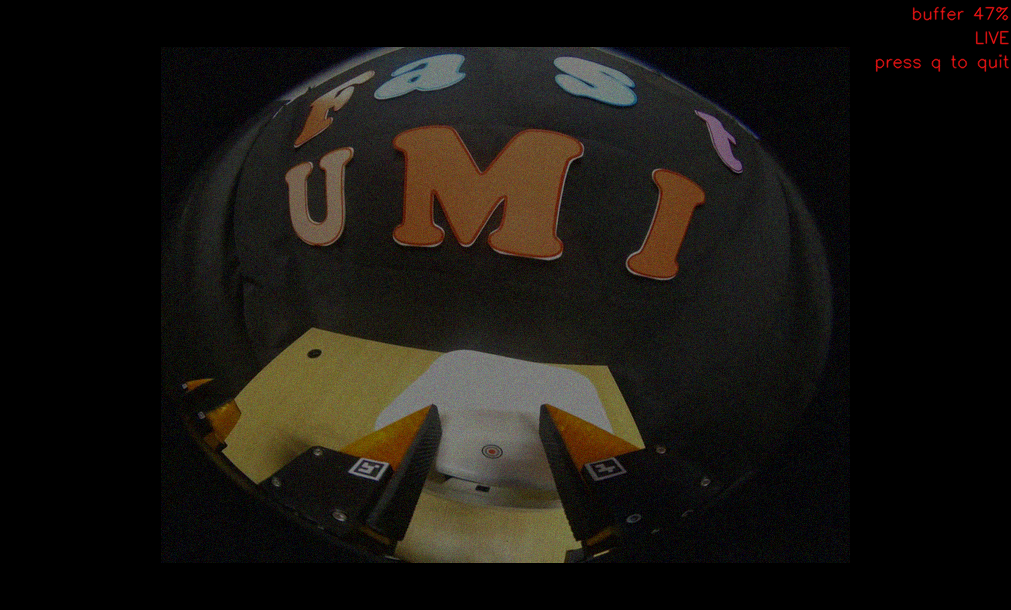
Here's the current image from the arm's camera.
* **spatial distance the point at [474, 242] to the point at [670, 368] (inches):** 26.8
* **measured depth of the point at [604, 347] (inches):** 22.6
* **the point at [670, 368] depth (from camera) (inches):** 22.7
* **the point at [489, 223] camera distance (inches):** 16.5
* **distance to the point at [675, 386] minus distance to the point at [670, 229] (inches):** 7.6
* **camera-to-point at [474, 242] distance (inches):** 17.5
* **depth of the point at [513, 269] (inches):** 18.6
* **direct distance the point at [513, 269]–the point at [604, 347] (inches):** 13.1
